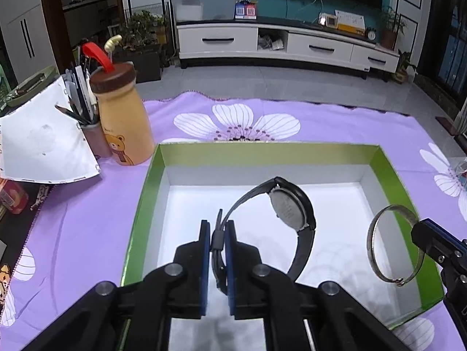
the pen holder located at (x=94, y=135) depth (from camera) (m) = 0.30
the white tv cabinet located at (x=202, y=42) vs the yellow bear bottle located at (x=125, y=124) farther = white tv cabinet
